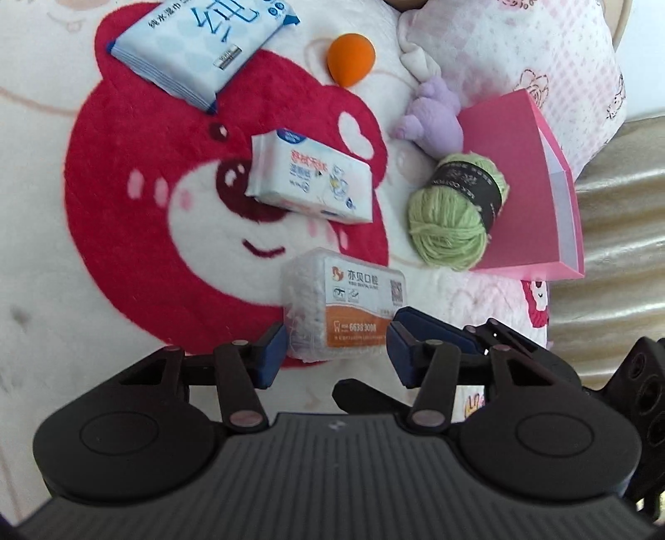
> What's the depth to the box at <345, 303>?
157 millimeters
> What's the length of the vector from the box at <345, 303> to point <399, 355>?
49 millimeters
> Find the distance between point <255, 306> and the camera.
164 millimeters
> From the camera, how far is point <399, 355>?
115 millimeters
